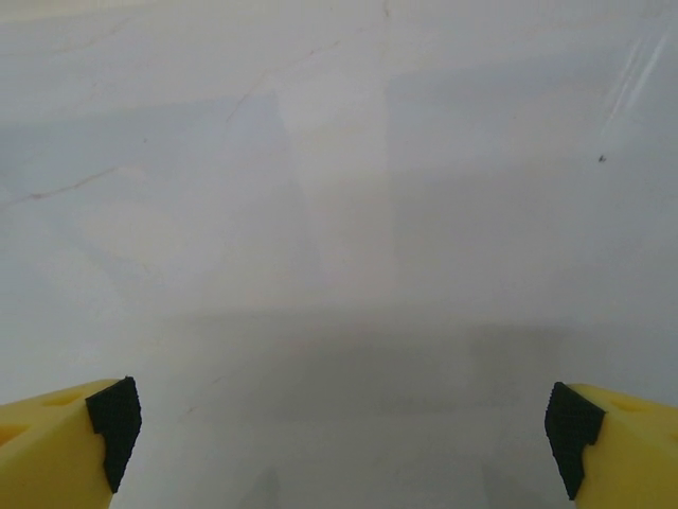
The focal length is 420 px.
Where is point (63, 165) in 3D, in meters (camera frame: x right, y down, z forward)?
(-0.158, -0.051, 0.237)

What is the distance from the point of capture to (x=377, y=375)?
14.6cm

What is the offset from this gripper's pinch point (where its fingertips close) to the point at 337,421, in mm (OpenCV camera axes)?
(-1, 22, 45)

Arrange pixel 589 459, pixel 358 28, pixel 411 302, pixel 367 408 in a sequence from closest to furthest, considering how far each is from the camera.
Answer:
pixel 589 459 < pixel 367 408 < pixel 411 302 < pixel 358 28

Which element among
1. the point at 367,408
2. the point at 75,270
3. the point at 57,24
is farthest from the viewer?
the point at 57,24

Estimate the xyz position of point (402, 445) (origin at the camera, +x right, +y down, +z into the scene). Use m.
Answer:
(0.021, 0.061, 0.132)

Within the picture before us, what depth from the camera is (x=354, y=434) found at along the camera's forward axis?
13.6cm

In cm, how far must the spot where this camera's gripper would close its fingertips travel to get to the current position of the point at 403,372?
5.6

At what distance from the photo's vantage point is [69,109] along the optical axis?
27.2 centimetres

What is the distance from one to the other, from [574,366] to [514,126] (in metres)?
0.123

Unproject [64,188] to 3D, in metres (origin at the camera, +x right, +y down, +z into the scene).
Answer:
(-0.150, -0.036, 0.226)

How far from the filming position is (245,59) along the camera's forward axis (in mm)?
278

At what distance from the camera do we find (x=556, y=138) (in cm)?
20.0

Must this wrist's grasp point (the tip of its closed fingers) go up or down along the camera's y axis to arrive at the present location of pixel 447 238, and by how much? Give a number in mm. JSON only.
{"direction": "up", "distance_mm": 41}

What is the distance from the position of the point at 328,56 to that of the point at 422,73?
2.50 inches

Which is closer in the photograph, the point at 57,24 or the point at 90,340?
the point at 90,340

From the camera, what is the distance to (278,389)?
0.484ft

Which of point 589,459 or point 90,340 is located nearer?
point 589,459

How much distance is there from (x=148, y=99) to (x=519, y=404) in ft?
0.881

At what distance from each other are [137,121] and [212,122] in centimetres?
5.1

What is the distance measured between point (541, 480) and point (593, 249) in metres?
0.090

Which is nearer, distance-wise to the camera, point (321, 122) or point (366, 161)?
point (366, 161)

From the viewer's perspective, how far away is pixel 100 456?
8.2 centimetres

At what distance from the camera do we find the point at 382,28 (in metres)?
0.279

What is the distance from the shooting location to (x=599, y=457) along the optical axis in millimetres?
77

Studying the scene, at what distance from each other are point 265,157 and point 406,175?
0.245 ft

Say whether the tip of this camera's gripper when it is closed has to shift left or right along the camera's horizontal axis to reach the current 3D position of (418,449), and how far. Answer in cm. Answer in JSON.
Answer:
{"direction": "right", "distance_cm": 2.5}
